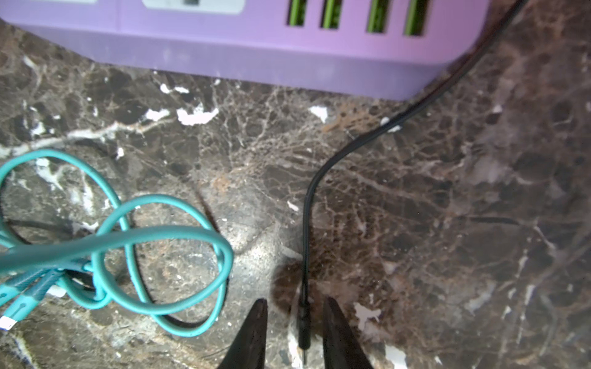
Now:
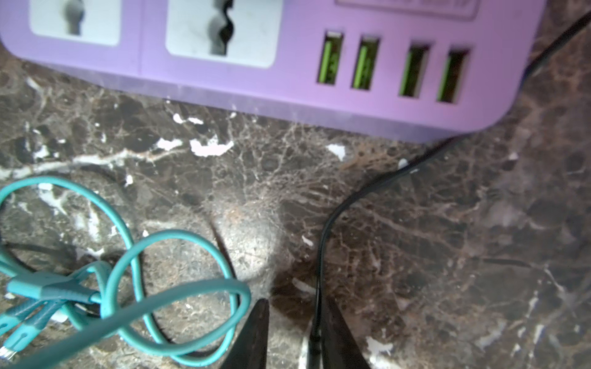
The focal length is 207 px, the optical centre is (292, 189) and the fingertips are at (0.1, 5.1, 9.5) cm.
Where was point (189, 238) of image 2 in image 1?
[176, 203]
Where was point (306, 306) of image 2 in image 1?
[293, 273]
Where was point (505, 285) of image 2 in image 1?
[494, 244]
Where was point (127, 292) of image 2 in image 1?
[121, 265]
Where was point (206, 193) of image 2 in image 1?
[193, 162]
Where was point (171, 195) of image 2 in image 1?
[160, 165]
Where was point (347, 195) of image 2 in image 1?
[330, 157]
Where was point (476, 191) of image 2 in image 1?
[460, 147]
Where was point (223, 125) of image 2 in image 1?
[207, 93]
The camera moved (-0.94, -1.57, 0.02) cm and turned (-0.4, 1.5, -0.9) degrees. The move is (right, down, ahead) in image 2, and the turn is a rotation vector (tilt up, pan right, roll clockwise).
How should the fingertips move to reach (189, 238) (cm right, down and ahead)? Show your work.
Match in image 1: (176, 203)
Lens distortion: small
With the camera's turn undone = (176, 203) rotated by (0.4, -1.5, 0.9) degrees = (169, 200)
Disparity in y = 200 - 238 = -38 px
Pixels from centre = 200 - 189 = 11 px
Depth = (focal length * move down - pixels from centre * move ahead) / disparity = (207 * (-1.57) - 11 * 0.02) / (-38) = (-324.99 - 0.22) / (-38) = -325.21 / (-38) = 8.6 cm
Right of the camera = (x - centre x) * depth / focal length = (189 - 292) * 8.6 / 207 = -4.3 cm
Down from the camera = (y - centre y) * depth / focal length = (238 - 189) * 8.6 / 207 = 2.0 cm
Offset = (right, down, depth) - fingertips = (-4.3, 2.0, 8.6) - (0.1, 5.1, 9.5) = (-4.4, -3.1, -0.9) cm
Between the fingers? no
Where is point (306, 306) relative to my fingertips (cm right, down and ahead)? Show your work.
Match in image 1: (293, 273)
Lens distortion: small
With the camera's turn undone = (293, 273) rotated by (0.4, -1.5, 0.9) degrees = (286, 271)
Disparity in y = 271 - 306 = -35 px
Pixels from centre = 271 - 189 = 82 px
Depth = (focal length * move down - pixels from centre * move ahead) / disparity = (207 * (-1.57) - 82 * 0.02) / (-35) = (-324.99 - 1.64) / (-35) = -326.63 / (-35) = 9.3 cm
Right of the camera ≈ 0.6 cm
Down from the camera ≈ 4.9 cm
Offset = (right, down, depth) - fingertips = (0.6, 4.9, 9.3) - (0.1, 5.1, 9.5) = (0.5, -0.2, -0.2) cm
Between the fingers? yes
